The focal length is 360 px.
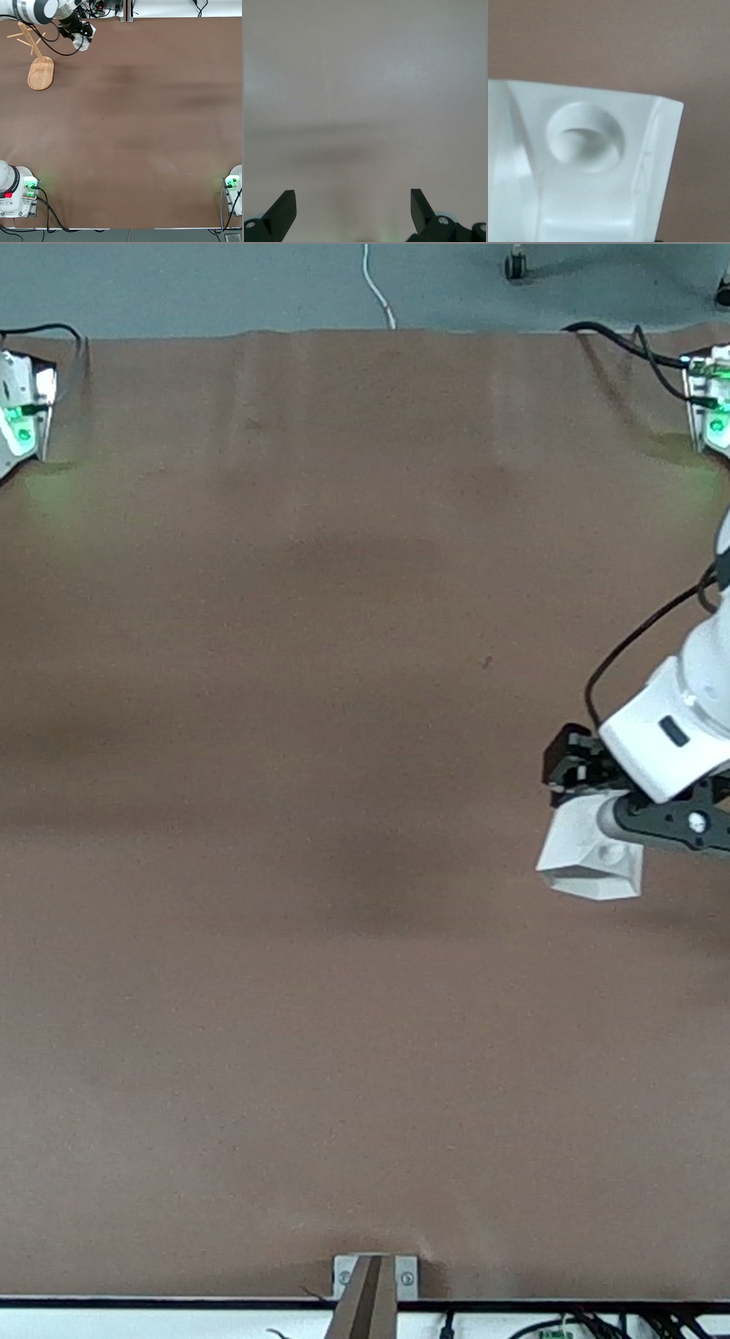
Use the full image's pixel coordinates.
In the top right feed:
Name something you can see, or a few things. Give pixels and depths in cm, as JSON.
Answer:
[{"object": "cup", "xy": [566, 210], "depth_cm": 9.7}]

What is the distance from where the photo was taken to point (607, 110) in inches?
4.27

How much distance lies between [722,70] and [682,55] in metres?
0.056

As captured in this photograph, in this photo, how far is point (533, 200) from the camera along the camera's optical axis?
0.102 m

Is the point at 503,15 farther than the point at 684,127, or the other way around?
the point at 684,127

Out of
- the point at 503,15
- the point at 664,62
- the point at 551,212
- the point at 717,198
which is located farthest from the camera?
the point at 717,198

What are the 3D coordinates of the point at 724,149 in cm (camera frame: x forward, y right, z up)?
(45.7, 14.3, -3.6)

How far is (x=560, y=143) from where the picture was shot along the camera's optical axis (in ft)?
0.351

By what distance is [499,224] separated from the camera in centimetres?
11.0

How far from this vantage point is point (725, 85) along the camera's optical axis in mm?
453

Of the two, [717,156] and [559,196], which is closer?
[559,196]

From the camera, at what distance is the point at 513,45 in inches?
15.14

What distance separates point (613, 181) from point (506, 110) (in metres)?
0.037

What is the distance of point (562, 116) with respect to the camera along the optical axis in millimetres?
106

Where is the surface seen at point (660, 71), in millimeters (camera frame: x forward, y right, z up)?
(430, 60, 58)

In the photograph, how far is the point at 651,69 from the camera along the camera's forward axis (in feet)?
1.402

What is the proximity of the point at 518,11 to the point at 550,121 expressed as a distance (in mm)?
314
